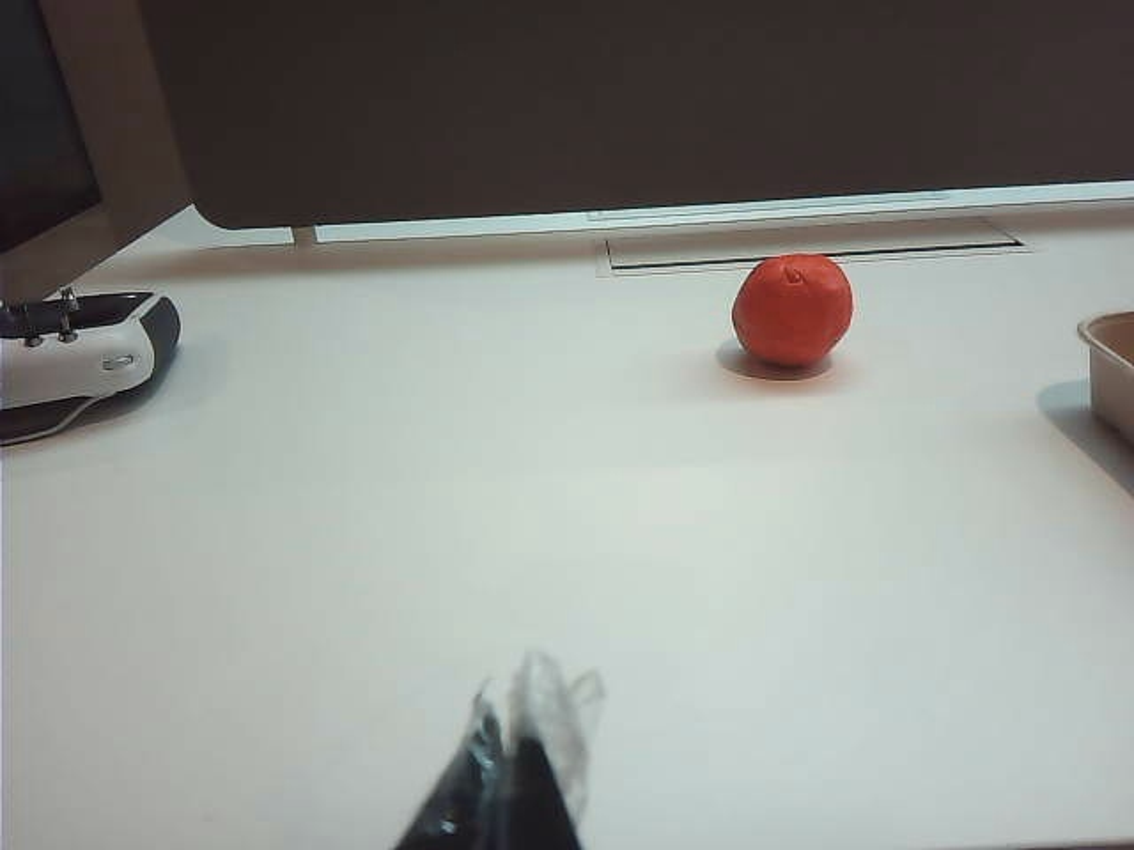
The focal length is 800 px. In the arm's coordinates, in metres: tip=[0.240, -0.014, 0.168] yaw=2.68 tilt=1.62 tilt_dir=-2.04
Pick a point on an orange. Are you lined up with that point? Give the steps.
Orange: at (794, 310)
Where the gripper would land if it went straight down: below the picture
Error right in the picture ≈ 0.131 m
Error up in the picture ≈ 0.410 m
Picture right, in the arm's axes = (cos(yaw), sin(yaw)) = (cos(2.68), sin(2.68)) = (-0.895, 0.445)
Picture up, in the arm's axes = (-sin(yaw), cos(yaw)) = (-0.445, -0.895)
Move = error right · picture right + error up · picture up = 0.131 · (-0.895, 0.445) + 0.410 · (-0.445, -0.895) = (-0.300, -0.309) m
Target = tip + move = (0.240, -0.014) + (-0.300, -0.309) = (-0.060, -0.323) m
Distance to move = √((-0.300)² + (-0.309)²) = 0.431 m
Lined up (within 0.02 m)? 0.431 ≥ 0.02, so no
